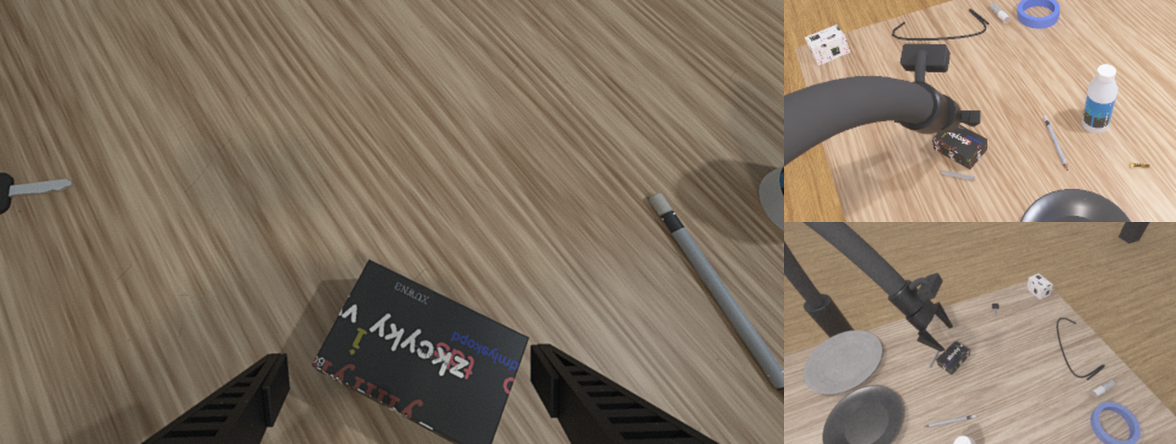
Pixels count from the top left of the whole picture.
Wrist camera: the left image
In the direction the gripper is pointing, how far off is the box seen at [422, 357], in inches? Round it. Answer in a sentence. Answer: Only counting the approach direction, the box seen at [422, 357] is forward of the fingertip plane by 2in.
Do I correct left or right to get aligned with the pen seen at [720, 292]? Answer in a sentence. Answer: In this image, the pen seen at [720, 292] sits on the gripper's right.
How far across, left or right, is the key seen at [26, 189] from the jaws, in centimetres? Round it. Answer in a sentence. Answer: The side offset from the fingertips to the key seen at [26, 189] works out to 21cm left.
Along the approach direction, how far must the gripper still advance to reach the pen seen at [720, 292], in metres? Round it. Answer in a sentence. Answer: Measured along the approach axis, the fingertips are short of the pen seen at [720, 292] by 0.10m.
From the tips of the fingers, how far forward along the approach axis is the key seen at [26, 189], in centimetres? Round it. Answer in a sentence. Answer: The gripper's remaining advance to be level with the key seen at [26, 189] is 11cm.
